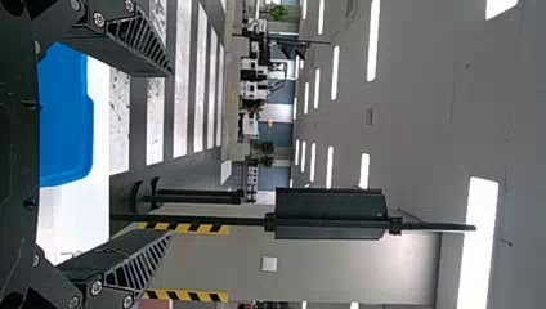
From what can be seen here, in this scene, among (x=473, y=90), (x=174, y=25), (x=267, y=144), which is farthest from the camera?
(x=267, y=144)

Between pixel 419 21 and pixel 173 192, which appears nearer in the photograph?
pixel 173 192

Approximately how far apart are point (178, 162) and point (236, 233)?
148.3 cm

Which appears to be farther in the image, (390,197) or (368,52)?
(368,52)

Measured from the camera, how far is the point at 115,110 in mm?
1979

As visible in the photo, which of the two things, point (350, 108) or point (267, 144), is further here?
point (267, 144)

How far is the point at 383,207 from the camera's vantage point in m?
1.77

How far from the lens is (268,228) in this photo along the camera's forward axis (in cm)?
169.4

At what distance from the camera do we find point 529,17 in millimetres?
1733

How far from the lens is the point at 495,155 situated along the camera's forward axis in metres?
1.93

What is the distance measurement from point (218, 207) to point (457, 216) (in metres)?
2.18

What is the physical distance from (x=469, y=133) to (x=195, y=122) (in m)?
3.41

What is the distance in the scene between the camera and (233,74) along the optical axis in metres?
7.28

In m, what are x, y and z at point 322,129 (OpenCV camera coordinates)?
(1.370, -0.672, 7.780)

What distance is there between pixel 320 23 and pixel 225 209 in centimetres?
773.4

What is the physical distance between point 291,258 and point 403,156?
1.82 metres

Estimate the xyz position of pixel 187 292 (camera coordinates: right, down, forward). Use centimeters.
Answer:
(-76.6, 124.5, 246.8)

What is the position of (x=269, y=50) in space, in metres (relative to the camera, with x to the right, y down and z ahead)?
(-0.128, -3.657, 9.900)

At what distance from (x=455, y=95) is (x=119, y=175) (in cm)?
285.2

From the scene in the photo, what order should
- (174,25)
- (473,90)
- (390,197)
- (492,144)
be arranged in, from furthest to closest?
(390,197) > (174,25) > (473,90) > (492,144)

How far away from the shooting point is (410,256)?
250.4 cm

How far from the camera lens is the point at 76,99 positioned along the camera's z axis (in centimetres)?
40.1

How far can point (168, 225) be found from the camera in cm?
240.8
